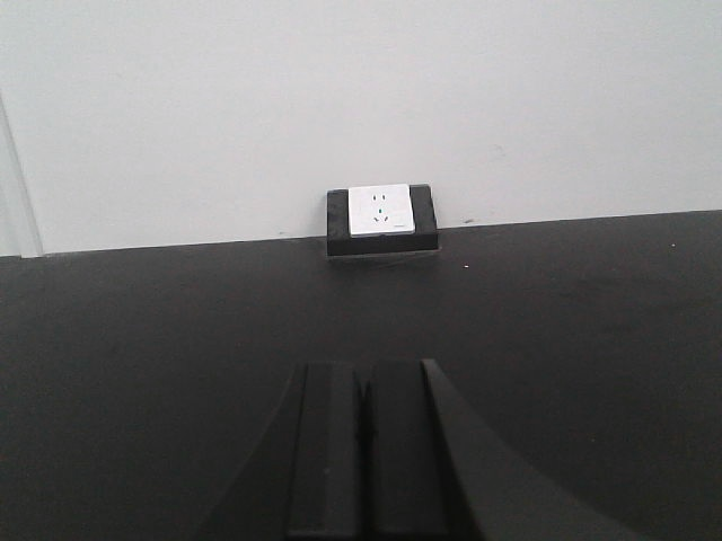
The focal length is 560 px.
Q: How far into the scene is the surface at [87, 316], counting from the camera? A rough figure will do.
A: I'd estimate 60 cm.
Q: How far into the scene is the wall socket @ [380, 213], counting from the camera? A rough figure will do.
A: I'd estimate 74 cm.
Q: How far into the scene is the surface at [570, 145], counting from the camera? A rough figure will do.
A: I'd estimate 79 cm.
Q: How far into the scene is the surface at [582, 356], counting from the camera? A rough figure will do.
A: I'd estimate 46 cm.
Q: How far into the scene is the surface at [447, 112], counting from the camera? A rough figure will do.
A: I'd estimate 77 cm.
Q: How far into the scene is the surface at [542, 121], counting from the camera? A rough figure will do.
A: I'd estimate 77 cm.
